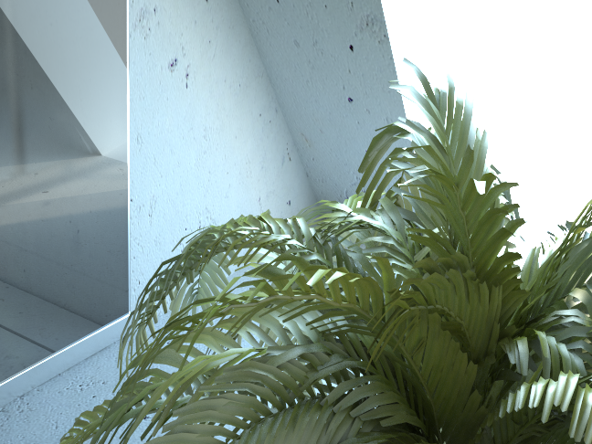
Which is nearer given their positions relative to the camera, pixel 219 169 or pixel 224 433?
pixel 224 433

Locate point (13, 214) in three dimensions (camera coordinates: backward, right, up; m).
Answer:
(-1.63, -0.58, 0.02)

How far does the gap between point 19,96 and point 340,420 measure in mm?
1012

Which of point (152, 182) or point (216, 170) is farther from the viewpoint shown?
point (216, 170)

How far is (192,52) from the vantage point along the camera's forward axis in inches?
78.7

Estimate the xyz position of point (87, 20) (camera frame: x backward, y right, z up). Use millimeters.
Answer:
(-1669, -435, 420)

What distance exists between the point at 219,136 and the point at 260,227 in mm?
1206

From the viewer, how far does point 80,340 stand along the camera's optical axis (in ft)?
6.26

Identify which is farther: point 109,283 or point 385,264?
point 109,283

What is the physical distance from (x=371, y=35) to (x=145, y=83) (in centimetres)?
55

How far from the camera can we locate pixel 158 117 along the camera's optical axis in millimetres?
1951

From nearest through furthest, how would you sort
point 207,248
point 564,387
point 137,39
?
point 564,387 < point 207,248 < point 137,39

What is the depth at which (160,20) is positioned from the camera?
187cm

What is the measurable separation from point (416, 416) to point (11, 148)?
101 centimetres

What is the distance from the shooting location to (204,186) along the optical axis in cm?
219

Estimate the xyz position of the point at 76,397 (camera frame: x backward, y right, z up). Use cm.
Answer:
(-179, -50, -40)

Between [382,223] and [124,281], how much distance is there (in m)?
1.16

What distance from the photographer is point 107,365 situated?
6.31 feet

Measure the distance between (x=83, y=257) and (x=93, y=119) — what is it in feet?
1.06

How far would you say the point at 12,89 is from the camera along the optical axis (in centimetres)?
155

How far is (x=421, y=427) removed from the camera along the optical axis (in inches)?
38.0

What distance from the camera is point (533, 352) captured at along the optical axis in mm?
1054

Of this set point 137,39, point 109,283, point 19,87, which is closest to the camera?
point 19,87
